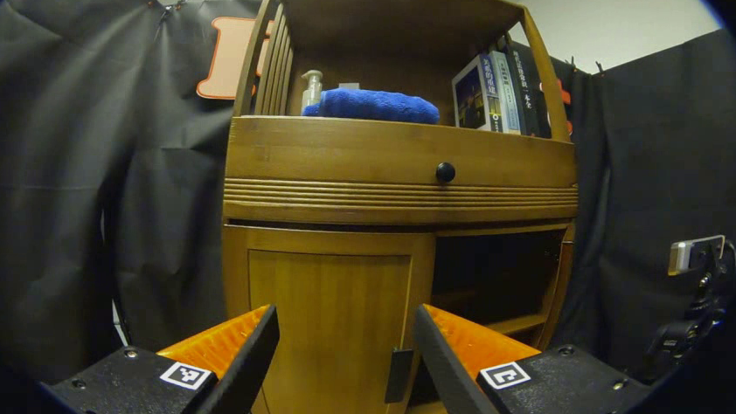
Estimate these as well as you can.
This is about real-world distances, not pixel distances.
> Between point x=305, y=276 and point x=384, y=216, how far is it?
approximately 125 millimeters
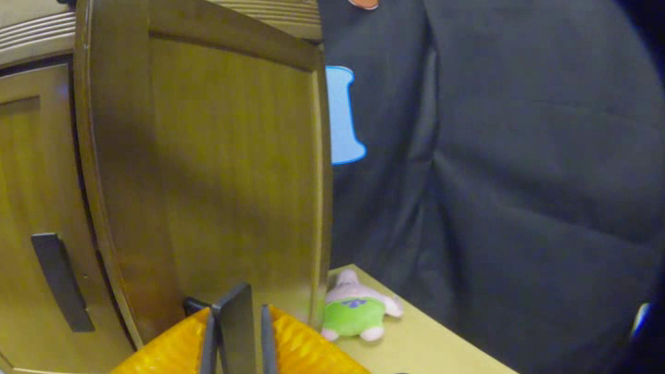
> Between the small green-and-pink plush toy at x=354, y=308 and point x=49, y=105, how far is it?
approximately 632 millimeters
